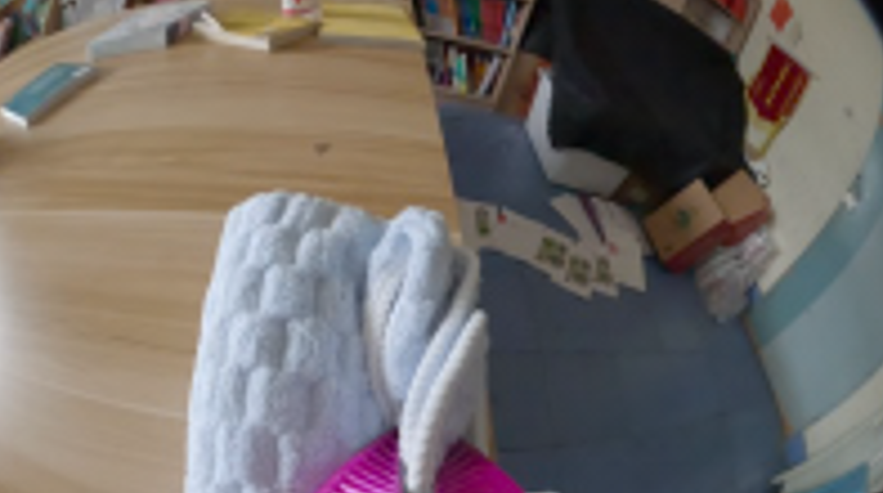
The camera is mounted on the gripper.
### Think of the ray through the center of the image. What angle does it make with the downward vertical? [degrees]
roughly 45°

